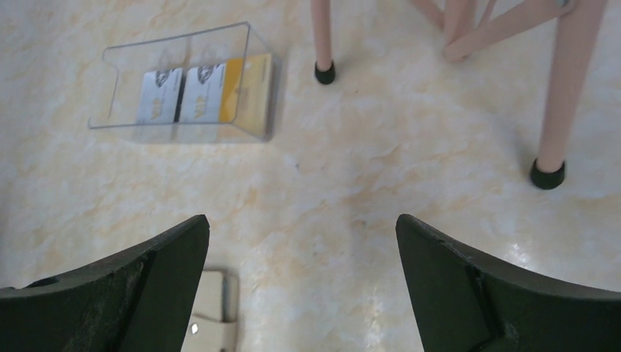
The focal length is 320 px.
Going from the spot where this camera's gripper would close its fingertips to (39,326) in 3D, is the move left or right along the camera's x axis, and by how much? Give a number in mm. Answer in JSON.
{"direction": "left", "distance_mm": 44}

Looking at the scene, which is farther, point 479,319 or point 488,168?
point 488,168

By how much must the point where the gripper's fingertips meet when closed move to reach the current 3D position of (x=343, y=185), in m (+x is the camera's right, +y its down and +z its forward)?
(0.033, -0.014, 0.135)

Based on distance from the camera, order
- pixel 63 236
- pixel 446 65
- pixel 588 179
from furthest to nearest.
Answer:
1. pixel 63 236
2. pixel 446 65
3. pixel 588 179

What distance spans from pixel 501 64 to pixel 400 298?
203mm

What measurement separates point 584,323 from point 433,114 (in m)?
0.24

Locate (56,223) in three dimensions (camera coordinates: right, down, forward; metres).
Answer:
(-0.352, 0.062, 0.433)

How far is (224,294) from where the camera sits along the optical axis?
301 mm

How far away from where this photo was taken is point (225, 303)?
0.981 feet

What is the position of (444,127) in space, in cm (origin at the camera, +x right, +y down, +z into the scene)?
(11.0, -4.1, 25.9)

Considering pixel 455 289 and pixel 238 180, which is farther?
pixel 238 180

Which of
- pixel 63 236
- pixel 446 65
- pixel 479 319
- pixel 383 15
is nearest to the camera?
pixel 479 319

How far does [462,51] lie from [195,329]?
1.044ft

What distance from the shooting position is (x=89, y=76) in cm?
46.4

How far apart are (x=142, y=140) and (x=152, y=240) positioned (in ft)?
1.10

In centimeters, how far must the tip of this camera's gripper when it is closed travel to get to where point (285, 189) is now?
15.9

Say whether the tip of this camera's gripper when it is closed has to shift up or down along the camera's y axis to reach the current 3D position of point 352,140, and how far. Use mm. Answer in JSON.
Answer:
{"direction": "up", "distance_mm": 55}

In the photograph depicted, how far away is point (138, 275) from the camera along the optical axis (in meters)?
0.09

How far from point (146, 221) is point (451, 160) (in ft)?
1.09

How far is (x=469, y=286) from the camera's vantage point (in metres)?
0.08

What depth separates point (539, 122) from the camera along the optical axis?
0.767 feet

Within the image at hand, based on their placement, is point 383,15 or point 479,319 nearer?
point 479,319

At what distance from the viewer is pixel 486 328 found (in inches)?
2.98

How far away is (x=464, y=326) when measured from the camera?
0.283 ft

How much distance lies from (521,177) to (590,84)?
81 millimetres

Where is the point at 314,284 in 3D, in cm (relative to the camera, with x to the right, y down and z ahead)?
(0.3, 9.3, 27.8)

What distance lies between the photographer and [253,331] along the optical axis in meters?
0.29
